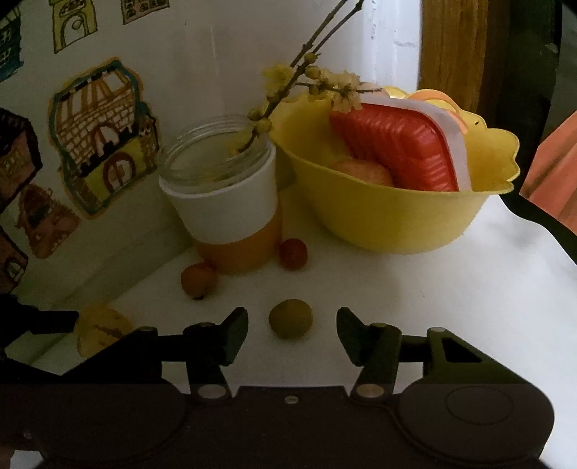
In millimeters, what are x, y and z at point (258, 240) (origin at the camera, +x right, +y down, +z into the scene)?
(-25, -6, 202)

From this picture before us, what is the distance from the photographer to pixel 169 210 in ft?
0.708

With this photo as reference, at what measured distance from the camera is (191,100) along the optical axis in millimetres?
178

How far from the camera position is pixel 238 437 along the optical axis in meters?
0.041

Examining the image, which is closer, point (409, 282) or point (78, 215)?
point (78, 215)

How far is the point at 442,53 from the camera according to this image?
8.24 inches

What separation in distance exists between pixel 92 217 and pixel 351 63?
1.040 feet

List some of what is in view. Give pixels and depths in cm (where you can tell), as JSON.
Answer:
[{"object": "red fruit", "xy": [293, 253], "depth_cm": 21.4}, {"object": "yellow fruit", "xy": [103, 328], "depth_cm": 15.6}, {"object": "flowering twig", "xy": [299, 72]}, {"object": "glass jar", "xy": [224, 195]}, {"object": "small orange fruit", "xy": [197, 280], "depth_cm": 20.2}, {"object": "watermelon slice", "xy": [397, 152], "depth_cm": 16.3}]

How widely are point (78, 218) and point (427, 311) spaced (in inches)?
10.79

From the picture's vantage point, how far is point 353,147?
0.220 m

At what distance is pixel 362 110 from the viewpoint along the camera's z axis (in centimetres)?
18.1

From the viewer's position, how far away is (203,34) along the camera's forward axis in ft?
0.490

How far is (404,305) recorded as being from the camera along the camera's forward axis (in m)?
0.192

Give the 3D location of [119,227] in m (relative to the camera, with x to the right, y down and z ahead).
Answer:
(-0.139, -0.017, 0.185)

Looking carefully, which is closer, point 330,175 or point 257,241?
point 330,175

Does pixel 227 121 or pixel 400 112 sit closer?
pixel 400 112

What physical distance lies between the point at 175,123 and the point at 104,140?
0.058m

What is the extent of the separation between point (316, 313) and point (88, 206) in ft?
0.625
